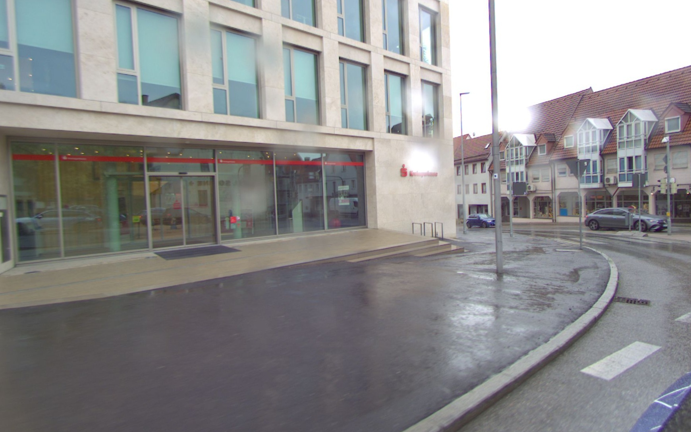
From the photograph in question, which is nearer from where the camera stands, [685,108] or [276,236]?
[276,236]

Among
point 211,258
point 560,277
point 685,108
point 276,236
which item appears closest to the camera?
point 560,277

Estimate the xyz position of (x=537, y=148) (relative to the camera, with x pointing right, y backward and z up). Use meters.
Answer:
(22.55, -45.84, 7.66)

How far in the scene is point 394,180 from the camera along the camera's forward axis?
61.0 feet

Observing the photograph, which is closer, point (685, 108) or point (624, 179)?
point (685, 108)

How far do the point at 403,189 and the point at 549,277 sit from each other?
37.2ft

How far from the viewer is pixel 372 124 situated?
17.8m

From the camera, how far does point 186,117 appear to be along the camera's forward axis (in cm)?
1225

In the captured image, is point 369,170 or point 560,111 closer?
point 369,170

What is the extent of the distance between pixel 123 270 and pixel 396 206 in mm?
12035

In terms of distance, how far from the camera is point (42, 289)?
7.80 meters

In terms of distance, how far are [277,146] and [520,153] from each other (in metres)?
39.0

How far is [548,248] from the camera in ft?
46.4

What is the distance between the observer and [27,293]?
299 inches

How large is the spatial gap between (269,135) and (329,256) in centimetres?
601

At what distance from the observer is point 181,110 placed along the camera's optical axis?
12.1 m

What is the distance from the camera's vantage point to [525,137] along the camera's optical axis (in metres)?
46.3

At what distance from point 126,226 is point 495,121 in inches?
439

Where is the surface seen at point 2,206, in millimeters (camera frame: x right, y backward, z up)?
(-8778, -10217, 236)

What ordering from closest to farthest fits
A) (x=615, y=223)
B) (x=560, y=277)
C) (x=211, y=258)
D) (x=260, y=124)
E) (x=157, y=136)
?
(x=560, y=277) → (x=211, y=258) → (x=157, y=136) → (x=260, y=124) → (x=615, y=223)

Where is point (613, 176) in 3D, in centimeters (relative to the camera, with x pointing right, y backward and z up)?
(2485, -3609, 353)

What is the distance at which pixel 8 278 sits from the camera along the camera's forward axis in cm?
934

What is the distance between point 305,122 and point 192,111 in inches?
171
